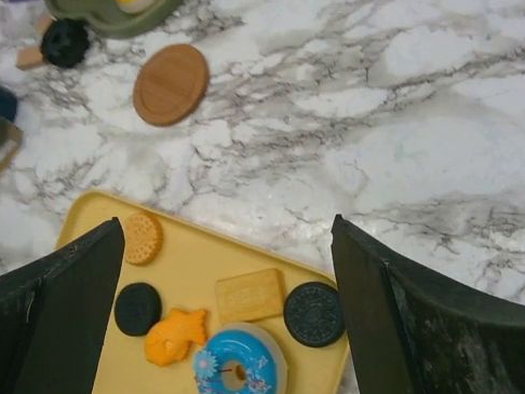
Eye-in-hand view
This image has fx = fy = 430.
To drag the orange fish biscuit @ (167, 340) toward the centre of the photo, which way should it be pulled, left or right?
right
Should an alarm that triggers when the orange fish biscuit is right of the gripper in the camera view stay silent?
yes
